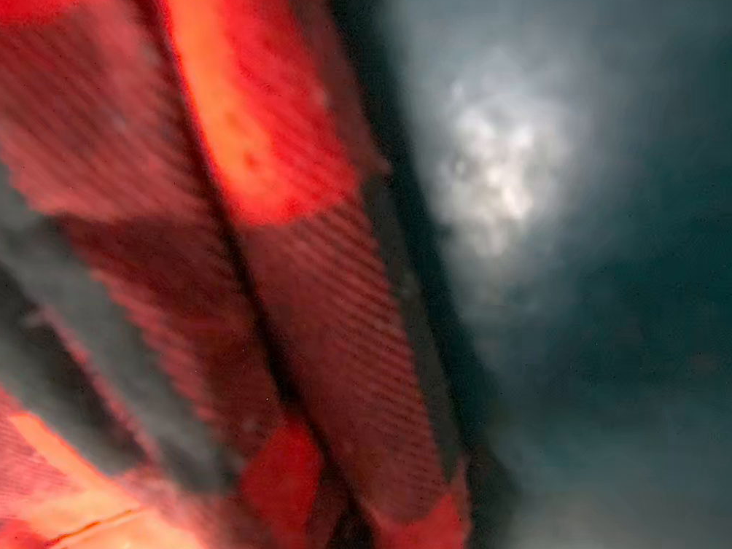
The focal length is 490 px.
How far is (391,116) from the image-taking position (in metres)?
0.046

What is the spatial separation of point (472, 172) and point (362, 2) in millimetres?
16

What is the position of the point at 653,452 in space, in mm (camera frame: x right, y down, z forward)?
(31, 18, 51)

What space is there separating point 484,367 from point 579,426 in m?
0.012

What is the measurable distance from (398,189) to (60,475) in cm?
8.0

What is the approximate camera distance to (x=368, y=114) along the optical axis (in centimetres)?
4.8

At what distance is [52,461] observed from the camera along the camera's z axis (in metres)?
0.085

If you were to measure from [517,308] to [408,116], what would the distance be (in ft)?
0.068

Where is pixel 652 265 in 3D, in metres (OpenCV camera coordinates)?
(0.023, -0.001, 0.040)

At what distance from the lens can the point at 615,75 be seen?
3.5 cm

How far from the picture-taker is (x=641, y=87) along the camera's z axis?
0.034 m

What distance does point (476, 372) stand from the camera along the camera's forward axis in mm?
59

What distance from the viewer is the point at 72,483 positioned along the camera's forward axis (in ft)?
0.286

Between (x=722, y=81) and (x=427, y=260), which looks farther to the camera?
(x=427, y=260)

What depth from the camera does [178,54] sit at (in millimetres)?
50

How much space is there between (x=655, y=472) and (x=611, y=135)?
3.7 centimetres

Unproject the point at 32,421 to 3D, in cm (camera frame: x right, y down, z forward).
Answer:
(-5.7, 2.4, 8.3)

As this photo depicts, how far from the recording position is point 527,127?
0.129 feet
